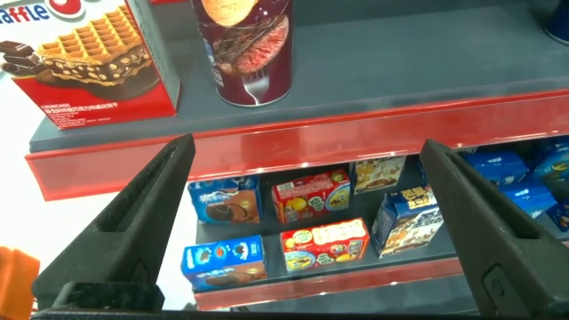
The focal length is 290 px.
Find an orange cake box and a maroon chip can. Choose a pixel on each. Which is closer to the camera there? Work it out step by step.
Orange cake box: at (318, 245), depth ≈ 43.9 cm
Maroon chip can: at (245, 26), depth ≈ 17.0 cm
Compare the depths: 17.0 < 43.9
Closer: maroon chip can
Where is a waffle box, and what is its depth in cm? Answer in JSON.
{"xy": [85, 60], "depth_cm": 16.8}
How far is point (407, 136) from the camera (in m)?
0.22
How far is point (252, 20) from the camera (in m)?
0.17
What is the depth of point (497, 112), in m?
0.21
